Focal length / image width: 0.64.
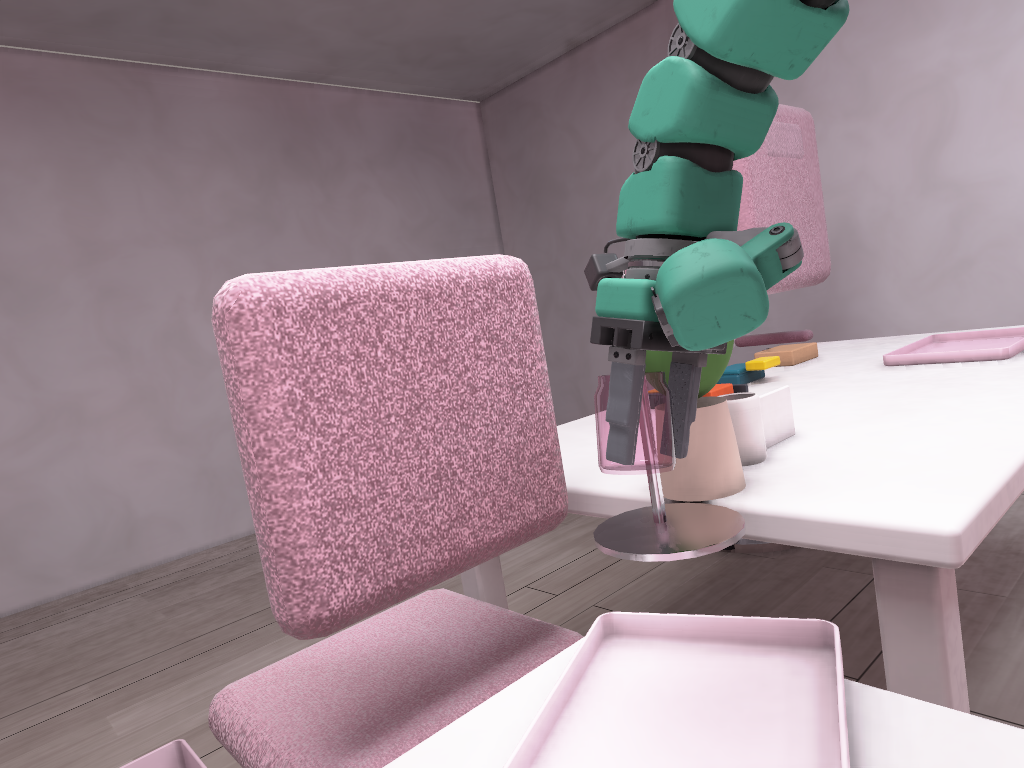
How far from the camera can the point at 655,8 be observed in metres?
4.186

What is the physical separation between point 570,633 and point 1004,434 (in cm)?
70.8

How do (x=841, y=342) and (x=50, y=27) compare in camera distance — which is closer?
(x=841, y=342)

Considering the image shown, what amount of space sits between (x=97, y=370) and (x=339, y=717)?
3458 millimetres

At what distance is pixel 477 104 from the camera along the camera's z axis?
18.081ft

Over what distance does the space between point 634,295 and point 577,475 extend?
739 millimetres

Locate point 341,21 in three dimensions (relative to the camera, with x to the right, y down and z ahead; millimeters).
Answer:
(-958, -2037, 3766)

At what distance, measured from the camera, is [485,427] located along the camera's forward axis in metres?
0.892

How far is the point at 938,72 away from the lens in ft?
10.401

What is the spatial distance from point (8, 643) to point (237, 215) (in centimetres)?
257.2

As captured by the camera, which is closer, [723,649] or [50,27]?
[723,649]

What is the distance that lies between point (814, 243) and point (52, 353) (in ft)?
12.277

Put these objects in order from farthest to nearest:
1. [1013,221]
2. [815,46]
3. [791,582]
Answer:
[1013,221]
[791,582]
[815,46]

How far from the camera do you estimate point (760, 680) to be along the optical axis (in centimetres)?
54.2

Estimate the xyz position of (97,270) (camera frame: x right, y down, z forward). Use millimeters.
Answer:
(-2276, -623, 3680)

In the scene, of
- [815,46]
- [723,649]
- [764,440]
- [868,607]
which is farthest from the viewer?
[868,607]

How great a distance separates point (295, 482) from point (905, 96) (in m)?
3.683

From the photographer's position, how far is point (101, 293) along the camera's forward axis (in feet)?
12.101

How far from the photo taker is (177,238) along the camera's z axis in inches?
155.75

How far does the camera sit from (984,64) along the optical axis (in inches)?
119.59

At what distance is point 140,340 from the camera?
12.487 ft

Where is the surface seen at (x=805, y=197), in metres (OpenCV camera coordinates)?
(1.143, -0.726, 2.609)

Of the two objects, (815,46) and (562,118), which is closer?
(815,46)
